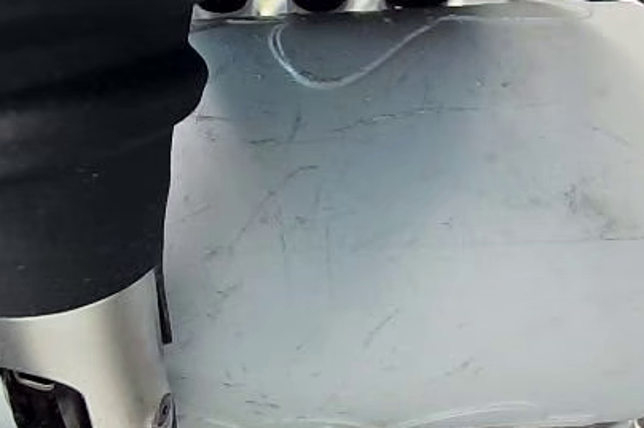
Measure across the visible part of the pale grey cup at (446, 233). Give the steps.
Actual size: about 8.2 cm
Edges: (440, 11), (453, 427)
Size in pixels = sqrt((453 - 440)^2 + (427 - 11)^2) = 416 px
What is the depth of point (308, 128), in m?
0.085
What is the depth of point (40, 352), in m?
0.061
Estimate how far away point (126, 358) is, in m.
0.066
